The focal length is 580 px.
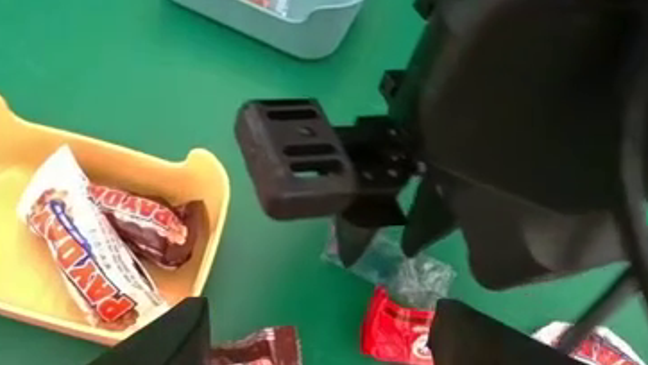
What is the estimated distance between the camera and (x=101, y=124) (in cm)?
35.0

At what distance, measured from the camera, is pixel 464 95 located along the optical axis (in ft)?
0.466

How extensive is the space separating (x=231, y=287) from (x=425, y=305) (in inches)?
4.34

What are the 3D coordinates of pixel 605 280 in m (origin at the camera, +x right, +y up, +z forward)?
(0.171, -0.061, 0.374)

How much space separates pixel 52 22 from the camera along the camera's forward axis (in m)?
0.381

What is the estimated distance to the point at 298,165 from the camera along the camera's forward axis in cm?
22.1

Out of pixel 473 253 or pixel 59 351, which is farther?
pixel 59 351

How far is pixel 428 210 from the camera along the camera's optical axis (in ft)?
1.035

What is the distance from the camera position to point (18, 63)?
358 mm

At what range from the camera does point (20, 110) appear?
34.2 centimetres

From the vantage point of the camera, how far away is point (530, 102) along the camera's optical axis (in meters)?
0.140

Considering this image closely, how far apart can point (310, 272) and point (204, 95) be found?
0.138 m

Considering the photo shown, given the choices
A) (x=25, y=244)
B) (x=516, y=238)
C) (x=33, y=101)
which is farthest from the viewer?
(x=33, y=101)

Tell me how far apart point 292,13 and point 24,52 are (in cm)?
18.7

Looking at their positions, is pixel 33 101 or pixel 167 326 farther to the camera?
pixel 33 101

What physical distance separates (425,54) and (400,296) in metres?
0.153

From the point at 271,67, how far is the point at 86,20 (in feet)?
0.429

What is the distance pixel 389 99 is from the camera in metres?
0.262

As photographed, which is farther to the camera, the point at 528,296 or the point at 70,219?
the point at 528,296

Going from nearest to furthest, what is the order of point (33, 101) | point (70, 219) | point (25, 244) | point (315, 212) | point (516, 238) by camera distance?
1. point (516, 238)
2. point (315, 212)
3. point (70, 219)
4. point (25, 244)
5. point (33, 101)

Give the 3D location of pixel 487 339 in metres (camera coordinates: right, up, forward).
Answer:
(0.023, -0.023, 0.086)

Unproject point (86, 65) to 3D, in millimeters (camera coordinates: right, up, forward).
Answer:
(-156, 77, 369)

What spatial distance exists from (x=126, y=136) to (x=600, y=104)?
0.280 m
